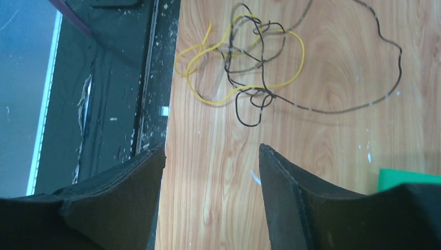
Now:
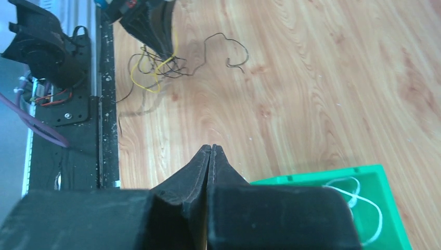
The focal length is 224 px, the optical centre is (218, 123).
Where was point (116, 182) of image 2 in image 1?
[163, 108]
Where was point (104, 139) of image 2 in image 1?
[156, 43]
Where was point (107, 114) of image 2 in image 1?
[166, 6]
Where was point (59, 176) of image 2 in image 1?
[89, 80]
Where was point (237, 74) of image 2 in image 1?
out of view
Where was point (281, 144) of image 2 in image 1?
out of view
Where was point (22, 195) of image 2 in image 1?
[44, 94]
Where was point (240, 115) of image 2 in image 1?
[388, 48]
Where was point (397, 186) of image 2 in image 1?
out of view
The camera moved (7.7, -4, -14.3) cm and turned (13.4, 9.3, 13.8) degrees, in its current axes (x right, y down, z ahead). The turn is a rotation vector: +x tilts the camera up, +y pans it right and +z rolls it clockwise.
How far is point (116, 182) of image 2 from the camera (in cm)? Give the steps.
Same point in image 1: (163, 108)
Lens distortion: small
Corrected for the turn = (163, 108) rotated by (-13.4, -9.3, -13.8) degrees = (126, 180)
Shift in x = 126 - 116 = 10 px
Pixels from centre = 126 - 218 = -92 px
Depth = (focal length × move right - pixels from centre × move ahead) / shift = (224 × 7.7 - (-92) × (-14.3)) / 10 = (1724.8 - 1315.6) / 10 = 409.2 / 10 = 40.9 cm
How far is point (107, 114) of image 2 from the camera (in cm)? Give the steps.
Same point in image 1: (166, 6)
Lens distortion: small
Corrected for the turn = (166, 6) rotated by (-13.4, -9.3, -13.8) degrees = (112, 80)
Shift in y = 80 - 114 = -34 px
Pixels from centre = 80 - 123 = -43 px
Depth = (focal length × move down - pixels from centre × move ahead) / shift = (224 × (-4) - (-43) × (-14.3)) / (-34) = (-896 - 614.9) / (-34) = -1510.9 / (-34) = 44.4 cm
